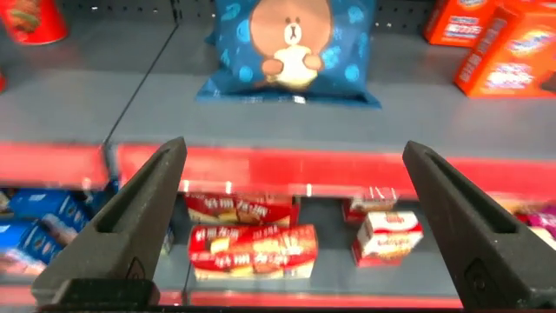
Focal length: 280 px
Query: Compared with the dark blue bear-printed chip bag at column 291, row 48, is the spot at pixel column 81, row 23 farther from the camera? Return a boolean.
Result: True
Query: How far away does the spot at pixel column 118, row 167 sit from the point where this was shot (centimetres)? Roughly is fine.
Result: 28 cm.
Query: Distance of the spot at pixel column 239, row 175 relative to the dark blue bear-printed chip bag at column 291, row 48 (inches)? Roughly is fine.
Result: 6 in.
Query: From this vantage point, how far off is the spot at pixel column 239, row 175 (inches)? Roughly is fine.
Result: 11 in.
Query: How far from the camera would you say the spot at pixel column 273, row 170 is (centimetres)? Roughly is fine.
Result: 28 cm.
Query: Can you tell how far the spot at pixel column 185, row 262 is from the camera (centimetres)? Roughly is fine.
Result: 61 cm.
